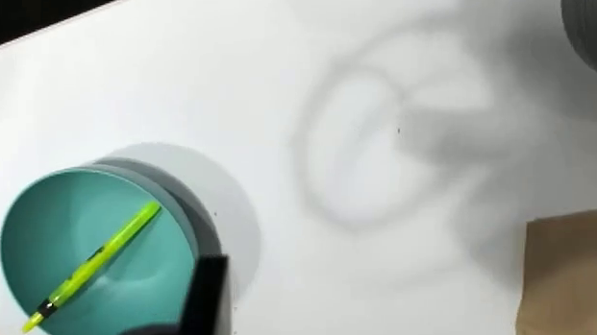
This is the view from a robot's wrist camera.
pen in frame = yes
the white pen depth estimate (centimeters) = no white pen in this image
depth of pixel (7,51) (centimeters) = 58
